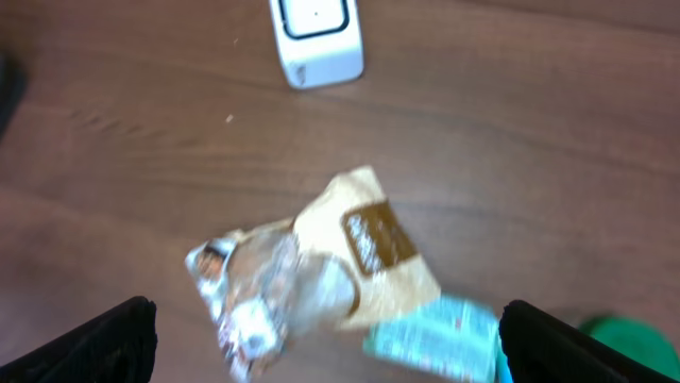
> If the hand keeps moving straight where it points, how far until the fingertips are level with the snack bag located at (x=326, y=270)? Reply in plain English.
The forward distance from the fingertips along the gripper's axis to the snack bag located at (x=326, y=270) is 21.2 centimetres.
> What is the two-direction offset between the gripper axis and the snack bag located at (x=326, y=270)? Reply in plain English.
Aligning the claw with the snack bag located at (x=326, y=270) in the gripper's own frame takes 1.2 centimetres to the left and 14.8 centimetres down.
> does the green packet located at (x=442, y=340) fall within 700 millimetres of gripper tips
yes
